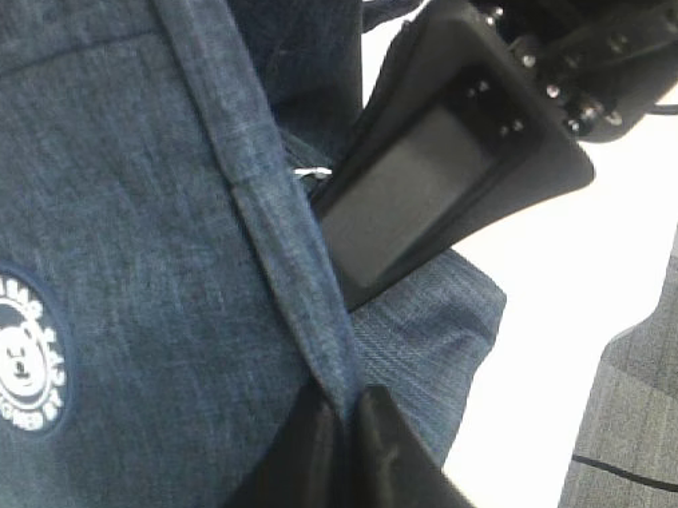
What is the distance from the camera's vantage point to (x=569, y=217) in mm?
434

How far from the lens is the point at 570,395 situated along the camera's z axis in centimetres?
35.6

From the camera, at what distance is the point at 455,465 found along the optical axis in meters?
0.316

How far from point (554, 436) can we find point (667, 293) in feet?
3.976

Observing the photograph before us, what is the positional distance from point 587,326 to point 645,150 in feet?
0.596

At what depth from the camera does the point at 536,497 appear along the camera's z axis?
31.8cm

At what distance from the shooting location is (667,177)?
19.04 inches

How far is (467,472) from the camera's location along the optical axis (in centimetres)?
31.6

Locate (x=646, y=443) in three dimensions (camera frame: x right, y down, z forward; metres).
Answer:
(0.548, 0.338, 1.184)

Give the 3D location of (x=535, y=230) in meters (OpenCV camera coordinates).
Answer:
(0.125, -0.015, 0.420)

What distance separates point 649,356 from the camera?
4.253 ft

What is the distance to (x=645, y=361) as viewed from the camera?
1.286m

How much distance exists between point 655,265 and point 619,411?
0.884 m

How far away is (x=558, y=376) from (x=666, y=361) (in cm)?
108.3

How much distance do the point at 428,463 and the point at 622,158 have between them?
17.67 inches

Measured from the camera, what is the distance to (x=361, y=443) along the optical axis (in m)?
0.097

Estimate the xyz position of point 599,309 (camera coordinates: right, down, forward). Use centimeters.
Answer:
(15.6, 3.3, 39.5)
